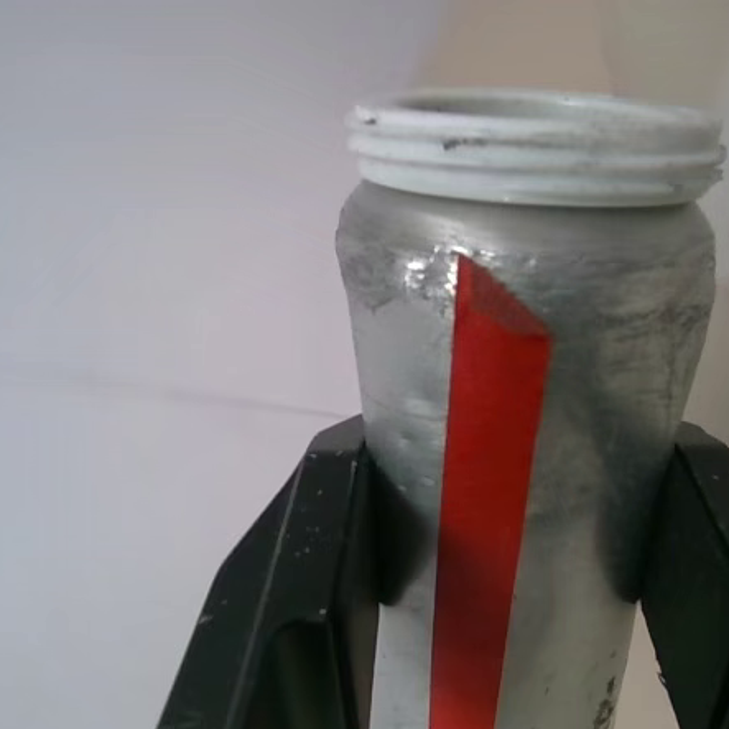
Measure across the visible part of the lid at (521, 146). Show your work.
Actual span ~ 3.8 cm
Endpoints: (350, 138), (723, 157)
Apparent span = sqrt((723 - 350)**2 + (157 - 138)**2) = 373 px
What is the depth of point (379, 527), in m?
0.08
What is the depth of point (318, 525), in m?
0.07
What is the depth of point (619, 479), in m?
0.07
